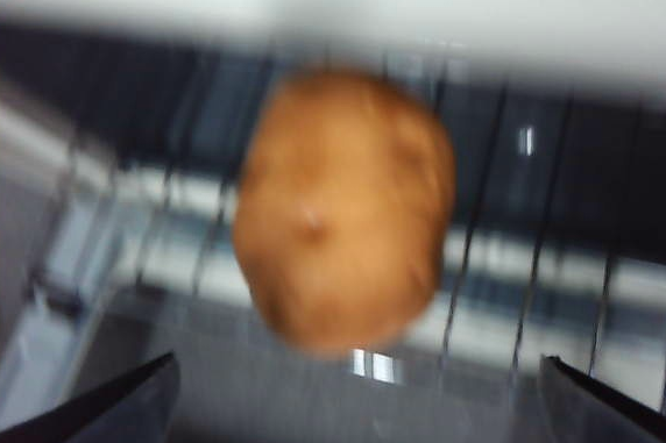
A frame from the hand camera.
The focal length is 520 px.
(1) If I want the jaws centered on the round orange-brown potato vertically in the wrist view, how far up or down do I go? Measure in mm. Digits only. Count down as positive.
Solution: -41
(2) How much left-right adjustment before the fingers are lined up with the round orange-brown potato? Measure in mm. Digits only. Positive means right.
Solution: -5
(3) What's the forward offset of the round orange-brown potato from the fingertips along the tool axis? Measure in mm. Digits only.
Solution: 19
